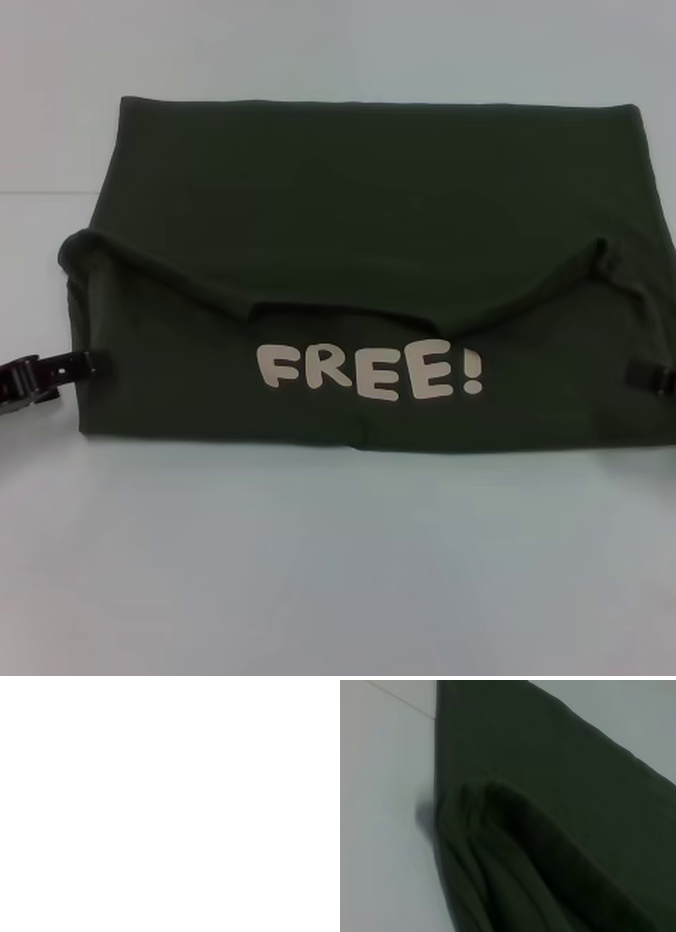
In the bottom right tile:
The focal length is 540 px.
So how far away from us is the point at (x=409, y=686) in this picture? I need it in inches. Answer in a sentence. The point at (x=409, y=686) lies at roughly 13.8 inches from the camera.
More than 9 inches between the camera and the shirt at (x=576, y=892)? Yes
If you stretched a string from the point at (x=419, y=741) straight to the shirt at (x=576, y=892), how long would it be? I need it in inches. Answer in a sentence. The shirt at (x=576, y=892) lies at a distance from the point at (x=419, y=741) of about 4.9 inches.
